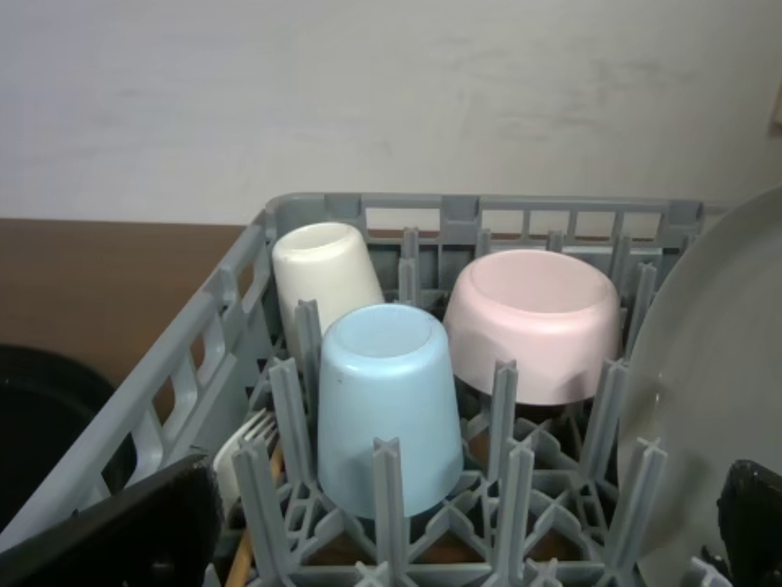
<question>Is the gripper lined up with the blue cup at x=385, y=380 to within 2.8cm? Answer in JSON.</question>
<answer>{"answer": false}</answer>
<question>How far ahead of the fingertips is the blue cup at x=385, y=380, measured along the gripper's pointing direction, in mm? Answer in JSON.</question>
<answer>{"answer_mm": 114}</answer>
